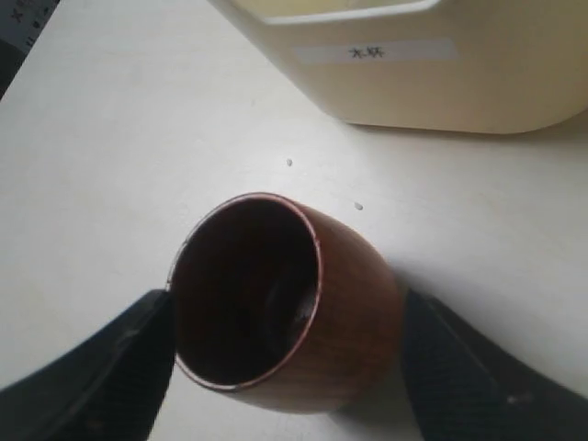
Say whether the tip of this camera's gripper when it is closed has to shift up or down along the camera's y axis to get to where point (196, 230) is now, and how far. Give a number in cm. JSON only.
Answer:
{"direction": "up", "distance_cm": 2.1}

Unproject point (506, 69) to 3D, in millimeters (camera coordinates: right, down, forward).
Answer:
(72, -44, 154)

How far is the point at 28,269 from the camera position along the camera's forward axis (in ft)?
1.23

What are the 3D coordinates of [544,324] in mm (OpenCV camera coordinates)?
(92, 45, 168)

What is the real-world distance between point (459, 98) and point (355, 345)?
0.342 feet

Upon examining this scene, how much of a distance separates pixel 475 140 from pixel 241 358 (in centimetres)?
14.1

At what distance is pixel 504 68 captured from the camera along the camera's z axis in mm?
154

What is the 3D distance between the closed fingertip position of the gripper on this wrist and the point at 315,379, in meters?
0.03

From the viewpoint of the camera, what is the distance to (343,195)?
23.7cm

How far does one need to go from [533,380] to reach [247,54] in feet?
0.96

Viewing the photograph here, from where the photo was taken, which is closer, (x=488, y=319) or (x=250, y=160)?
(x=488, y=319)

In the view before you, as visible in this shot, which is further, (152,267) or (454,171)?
(152,267)

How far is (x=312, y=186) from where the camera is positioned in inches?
9.85

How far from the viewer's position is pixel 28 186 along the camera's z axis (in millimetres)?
432

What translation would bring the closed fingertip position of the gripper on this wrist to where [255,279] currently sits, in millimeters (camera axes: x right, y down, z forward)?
(-16, 3, 79)

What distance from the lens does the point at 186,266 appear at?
0.560ft

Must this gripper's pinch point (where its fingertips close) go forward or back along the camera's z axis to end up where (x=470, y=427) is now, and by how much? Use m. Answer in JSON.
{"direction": "back", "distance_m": 0.039}

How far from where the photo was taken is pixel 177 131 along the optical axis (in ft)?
1.11

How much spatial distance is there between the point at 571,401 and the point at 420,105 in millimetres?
145

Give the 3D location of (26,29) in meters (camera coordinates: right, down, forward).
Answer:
(-0.694, -0.447, 1.191)

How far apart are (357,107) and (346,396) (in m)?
0.13

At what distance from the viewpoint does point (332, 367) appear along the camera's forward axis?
0.14 metres

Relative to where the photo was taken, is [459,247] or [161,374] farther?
[459,247]

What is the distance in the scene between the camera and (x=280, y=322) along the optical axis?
20.6 centimetres

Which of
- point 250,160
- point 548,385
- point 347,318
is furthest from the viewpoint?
point 250,160

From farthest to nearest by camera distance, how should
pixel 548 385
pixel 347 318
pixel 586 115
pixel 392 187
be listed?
pixel 392 187, pixel 586 115, pixel 347 318, pixel 548 385

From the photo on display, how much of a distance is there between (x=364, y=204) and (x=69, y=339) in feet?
0.74
